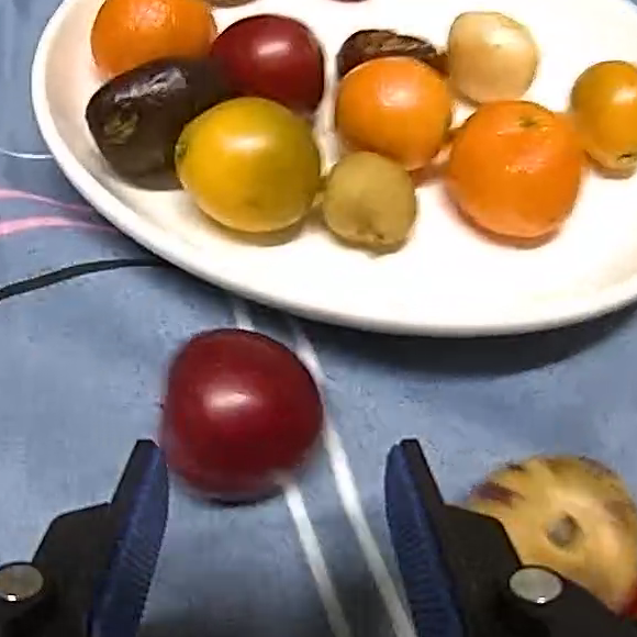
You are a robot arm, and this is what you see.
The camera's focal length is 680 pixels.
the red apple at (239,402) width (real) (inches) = 1.4
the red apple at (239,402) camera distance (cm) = 13.7
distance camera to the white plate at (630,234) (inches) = 8.0
